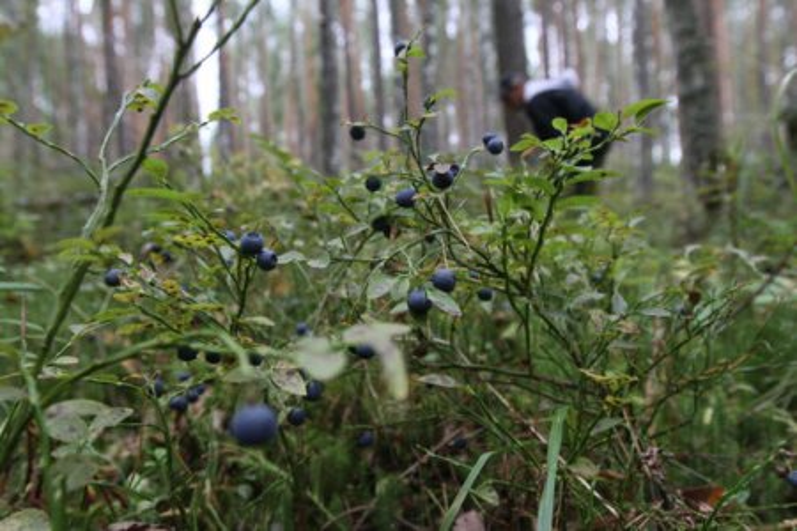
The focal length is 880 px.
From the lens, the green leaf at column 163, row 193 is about 22.7 centimetres away.
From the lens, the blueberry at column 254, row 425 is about 17.6 centimetres away.
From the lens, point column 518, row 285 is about 27.6 centimetres away.
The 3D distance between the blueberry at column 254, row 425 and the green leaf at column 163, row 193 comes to 7.8 centimetres.
